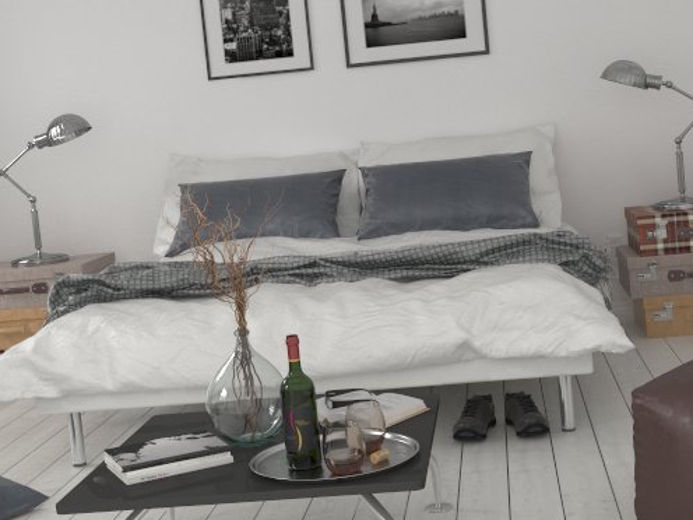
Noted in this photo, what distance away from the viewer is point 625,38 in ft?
19.9

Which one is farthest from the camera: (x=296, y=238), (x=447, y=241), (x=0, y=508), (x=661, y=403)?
(x=296, y=238)

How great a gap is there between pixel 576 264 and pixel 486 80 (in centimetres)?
207

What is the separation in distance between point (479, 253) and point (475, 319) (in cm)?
45

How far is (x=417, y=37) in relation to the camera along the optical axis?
6160 mm

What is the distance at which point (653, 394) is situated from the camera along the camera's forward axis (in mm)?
2993

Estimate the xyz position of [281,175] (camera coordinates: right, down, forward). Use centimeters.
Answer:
(-31, -41, 602)

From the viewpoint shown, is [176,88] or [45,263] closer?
[45,263]

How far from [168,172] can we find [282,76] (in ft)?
2.48

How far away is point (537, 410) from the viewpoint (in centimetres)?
410

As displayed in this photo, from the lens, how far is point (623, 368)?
496 cm

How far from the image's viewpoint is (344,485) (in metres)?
2.67

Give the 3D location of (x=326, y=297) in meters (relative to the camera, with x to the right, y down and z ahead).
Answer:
(-0.07, 0.12, 4.20)

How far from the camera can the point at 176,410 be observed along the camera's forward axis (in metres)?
5.04

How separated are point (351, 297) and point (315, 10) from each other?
251 centimetres

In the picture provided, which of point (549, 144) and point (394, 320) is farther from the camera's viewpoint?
point (549, 144)

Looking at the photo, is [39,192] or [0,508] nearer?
[0,508]

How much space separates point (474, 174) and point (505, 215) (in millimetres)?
265

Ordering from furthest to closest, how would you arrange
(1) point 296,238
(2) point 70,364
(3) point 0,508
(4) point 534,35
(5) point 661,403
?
(4) point 534,35, (1) point 296,238, (2) point 70,364, (3) point 0,508, (5) point 661,403

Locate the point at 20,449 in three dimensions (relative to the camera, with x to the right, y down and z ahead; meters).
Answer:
(-1.20, 0.70, 4.65)

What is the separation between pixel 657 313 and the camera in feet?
18.0

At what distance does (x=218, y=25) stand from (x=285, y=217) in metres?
1.22

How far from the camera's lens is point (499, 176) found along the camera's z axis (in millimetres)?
5628
